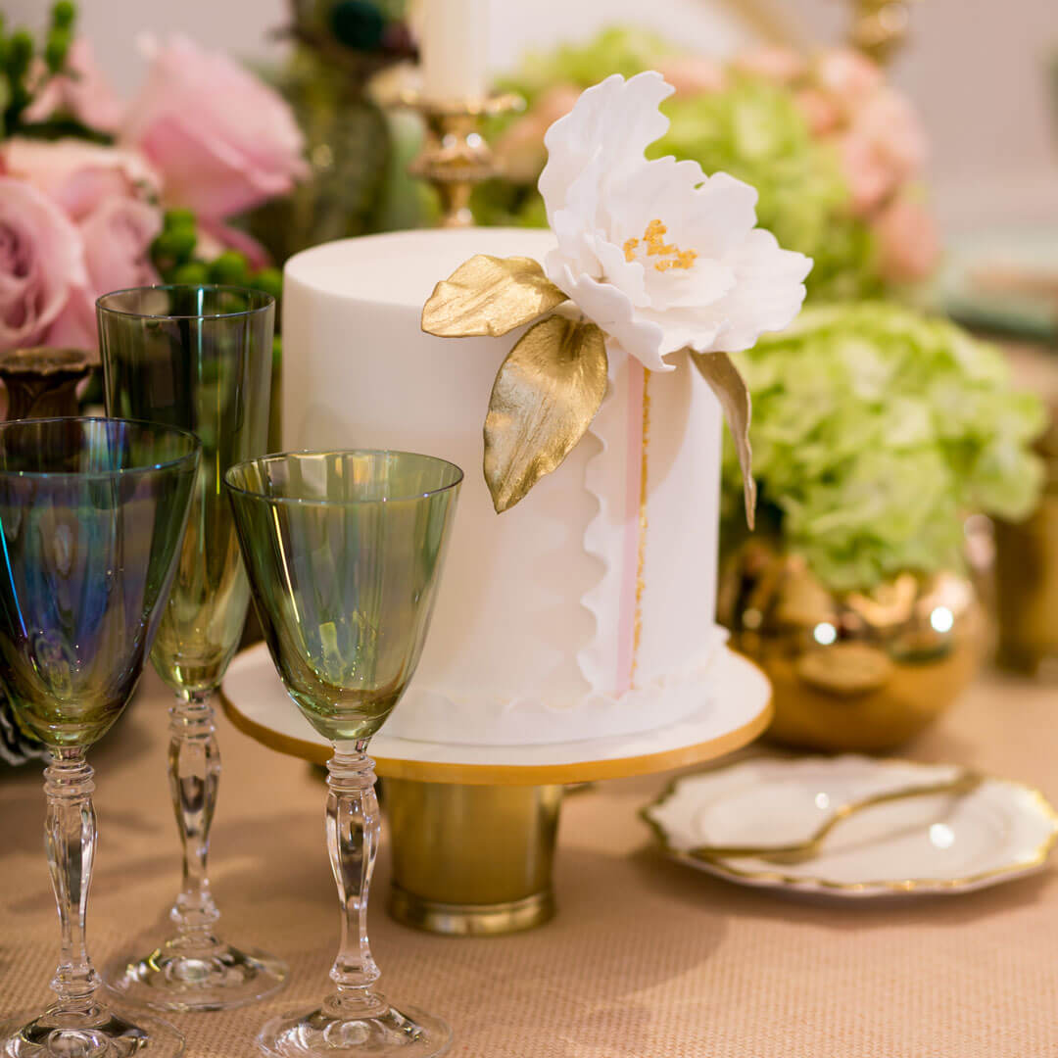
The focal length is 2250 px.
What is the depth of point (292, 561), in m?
0.729
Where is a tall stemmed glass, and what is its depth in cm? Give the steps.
Pixel: (209, 594)
Endpoints: (193, 287), (198, 1006)
Size in the image = √((198 - 193)² + (1006 - 287)²) = 719 px
Physical size ≈ 25.8 cm
Distance = focal length × physical size / size in the image = 2250 × 25.8 / 719 = 80.7 cm
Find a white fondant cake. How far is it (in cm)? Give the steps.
Pixel: (550, 558)
Endpoints: (342, 241), (668, 719)
Size in the image = √((668 - 342)² + (719 - 241)²) = 579 px
Physical size ≈ 20.9 cm
Distance = focal length × physical size / size in the image = 2250 × 20.9 / 579 = 81.2 cm
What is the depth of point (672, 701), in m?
0.838
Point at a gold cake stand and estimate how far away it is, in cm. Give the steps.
Pixel: (492, 792)
Endpoints: (234, 724), (767, 724)
Size in the image = 767 - 234 = 533 px
Physical size ≈ 20.5 cm
Distance = focal length × physical size / size in the image = 2250 × 20.5 / 533 = 86.5 cm
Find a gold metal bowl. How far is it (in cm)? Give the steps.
Pixel: (851, 649)
Endpoints: (718, 615), (970, 678)
Size in the image = √((970 - 718)² + (678 - 615)²) = 260 px
Physical size ≈ 11.7 cm
Distance = focal length × physical size / size in the image = 2250 × 11.7 / 260 = 101.2 cm
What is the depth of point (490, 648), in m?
0.812
